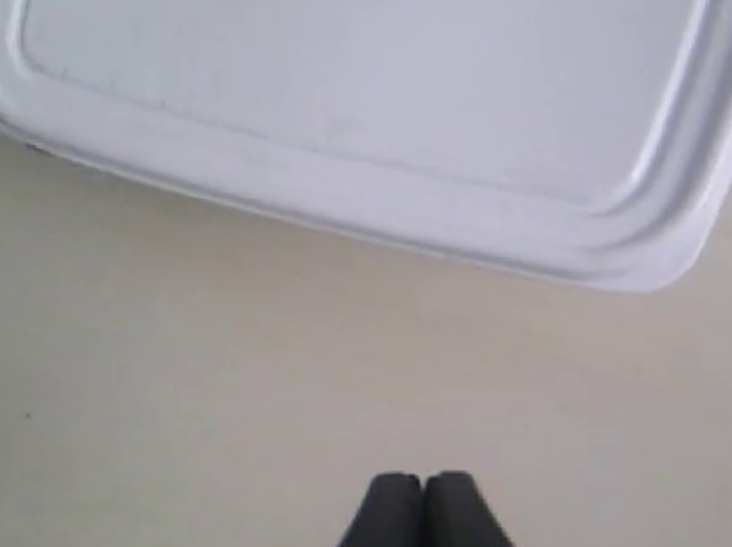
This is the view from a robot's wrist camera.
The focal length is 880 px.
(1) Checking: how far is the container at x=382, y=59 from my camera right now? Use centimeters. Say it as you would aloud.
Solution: Twenty-one centimetres
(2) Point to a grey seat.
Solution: Not in the image
